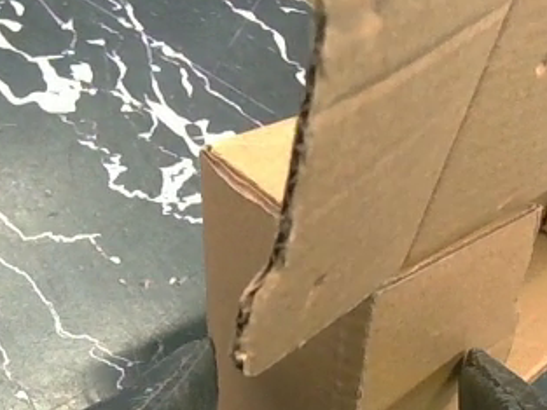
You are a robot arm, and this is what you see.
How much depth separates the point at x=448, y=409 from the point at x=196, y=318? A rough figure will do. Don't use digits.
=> six centimetres
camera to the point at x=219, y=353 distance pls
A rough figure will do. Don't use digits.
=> sixteen centimetres
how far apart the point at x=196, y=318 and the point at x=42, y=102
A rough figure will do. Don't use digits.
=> eight centimetres
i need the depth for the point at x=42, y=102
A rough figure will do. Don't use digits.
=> twenty-three centimetres
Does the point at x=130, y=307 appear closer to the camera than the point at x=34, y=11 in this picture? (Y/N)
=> Y
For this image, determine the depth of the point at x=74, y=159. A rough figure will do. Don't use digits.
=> twenty-two centimetres
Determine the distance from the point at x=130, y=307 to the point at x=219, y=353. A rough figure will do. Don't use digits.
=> five centimetres
